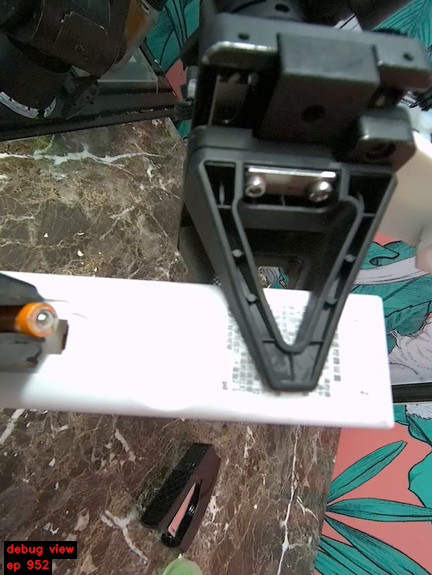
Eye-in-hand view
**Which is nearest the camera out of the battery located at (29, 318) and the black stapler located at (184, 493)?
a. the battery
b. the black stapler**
a.

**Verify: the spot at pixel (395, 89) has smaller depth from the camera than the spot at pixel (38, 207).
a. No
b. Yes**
b.

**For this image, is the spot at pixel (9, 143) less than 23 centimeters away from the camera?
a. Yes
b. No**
b.

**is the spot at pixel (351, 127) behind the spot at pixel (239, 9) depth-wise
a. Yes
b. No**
b.

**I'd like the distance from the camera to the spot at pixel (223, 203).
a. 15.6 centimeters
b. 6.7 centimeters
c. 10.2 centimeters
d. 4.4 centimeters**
c.

